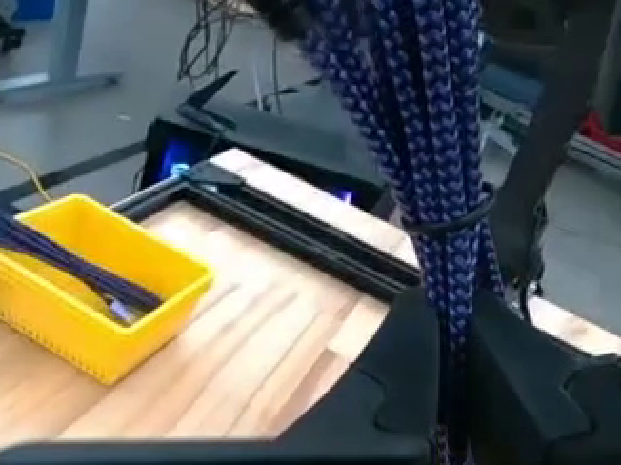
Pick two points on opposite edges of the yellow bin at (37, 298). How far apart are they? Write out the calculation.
Real size ≈ 12.3 cm
Edge pixels: (42, 343), (120, 216)
Size in pixels = √((120 − 42)² + (343 − 216)²) = 149 px
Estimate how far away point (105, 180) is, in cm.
229.2
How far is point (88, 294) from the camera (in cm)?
50.3
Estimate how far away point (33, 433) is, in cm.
42.0
